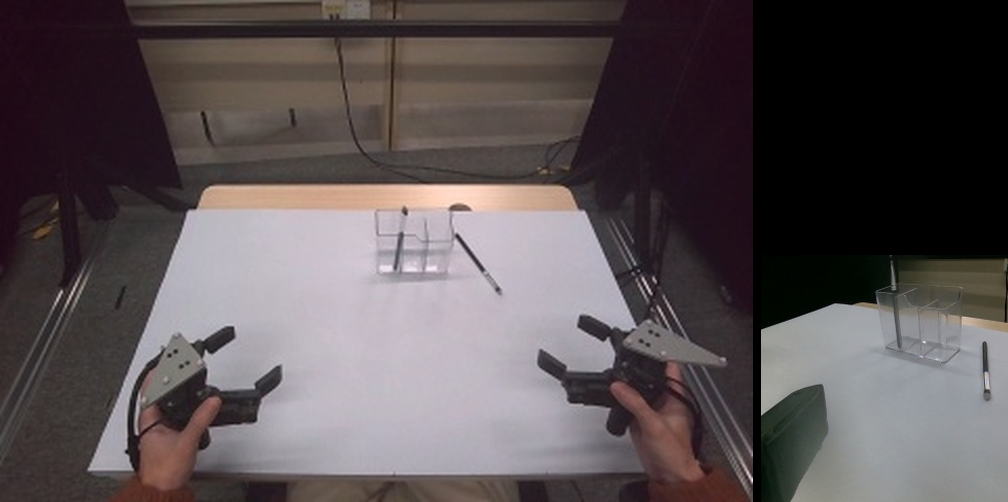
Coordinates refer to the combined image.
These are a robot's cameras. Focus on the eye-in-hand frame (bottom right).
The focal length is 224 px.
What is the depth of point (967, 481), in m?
0.184
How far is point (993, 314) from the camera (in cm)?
148.0
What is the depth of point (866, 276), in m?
1.209
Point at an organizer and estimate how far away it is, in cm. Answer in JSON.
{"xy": [922, 322], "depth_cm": 32.7}
